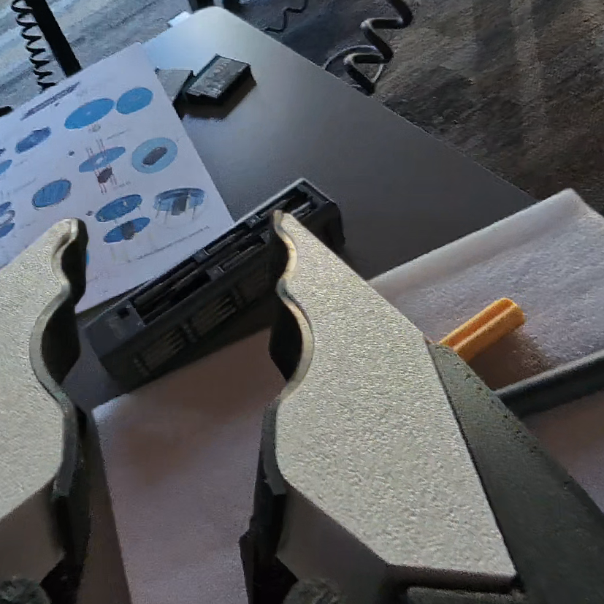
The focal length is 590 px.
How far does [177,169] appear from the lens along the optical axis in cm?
46.0

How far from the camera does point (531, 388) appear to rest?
302 mm

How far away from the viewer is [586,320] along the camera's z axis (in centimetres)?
33.2

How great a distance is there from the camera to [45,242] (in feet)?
0.368

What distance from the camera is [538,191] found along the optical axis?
1.301m

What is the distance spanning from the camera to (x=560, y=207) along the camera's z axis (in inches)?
14.75

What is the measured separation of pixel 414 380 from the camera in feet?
0.303

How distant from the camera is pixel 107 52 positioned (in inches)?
76.88
